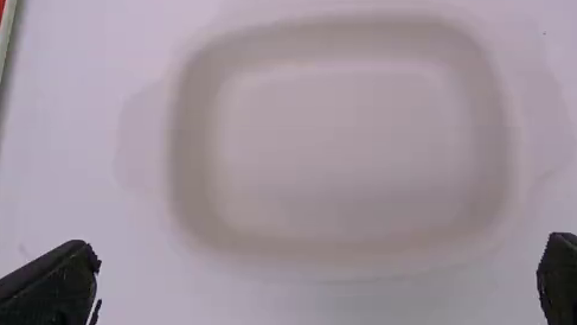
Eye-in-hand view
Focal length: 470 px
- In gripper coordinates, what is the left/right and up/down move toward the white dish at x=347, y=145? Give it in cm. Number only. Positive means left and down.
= [-1.7, 7.5]
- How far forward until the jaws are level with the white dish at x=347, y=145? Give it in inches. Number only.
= 6.5
